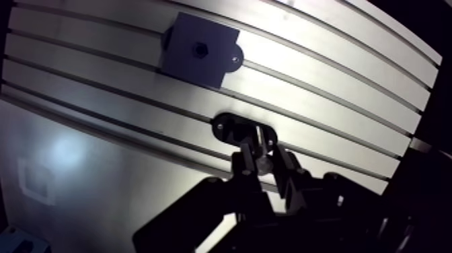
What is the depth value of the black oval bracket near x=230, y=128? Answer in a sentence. I'd say 38.2 cm.
